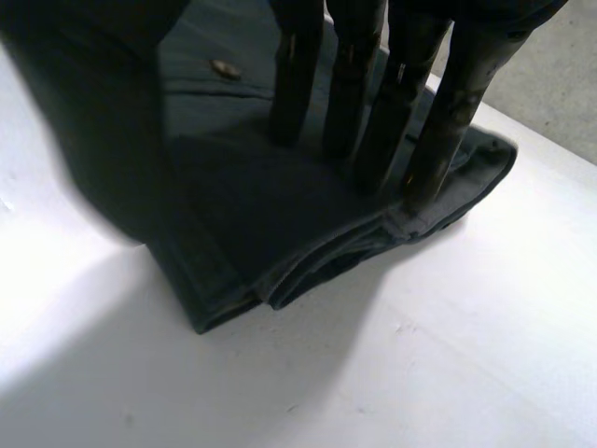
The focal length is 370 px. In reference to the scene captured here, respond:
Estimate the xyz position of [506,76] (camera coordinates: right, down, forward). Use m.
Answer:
(0.325, -0.223, 0.561)

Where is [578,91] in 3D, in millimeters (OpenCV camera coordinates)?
(412, -189, 529)

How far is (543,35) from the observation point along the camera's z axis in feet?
1.706

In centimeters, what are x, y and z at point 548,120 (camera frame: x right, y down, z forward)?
(39.2, -15.5, 56.2)

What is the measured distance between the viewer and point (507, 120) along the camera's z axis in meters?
0.563

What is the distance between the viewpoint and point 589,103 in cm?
53.0

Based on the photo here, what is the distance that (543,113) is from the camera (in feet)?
1.841

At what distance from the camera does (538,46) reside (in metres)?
0.527

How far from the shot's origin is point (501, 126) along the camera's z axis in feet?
1.752

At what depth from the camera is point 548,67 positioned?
0.533 meters

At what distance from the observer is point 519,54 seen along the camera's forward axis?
542 mm

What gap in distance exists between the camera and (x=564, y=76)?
529 mm
